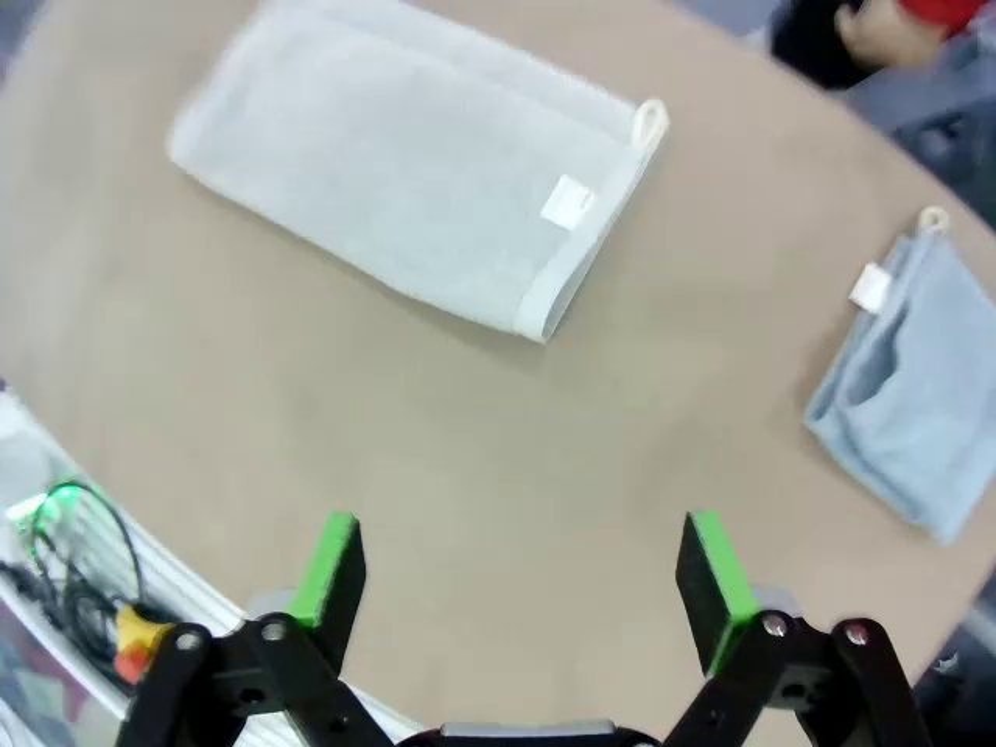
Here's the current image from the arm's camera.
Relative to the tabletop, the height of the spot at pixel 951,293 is 17 mm.
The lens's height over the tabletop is 376 mm.
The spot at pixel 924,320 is 22 mm above the tabletop.
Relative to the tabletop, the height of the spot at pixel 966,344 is 18 mm.
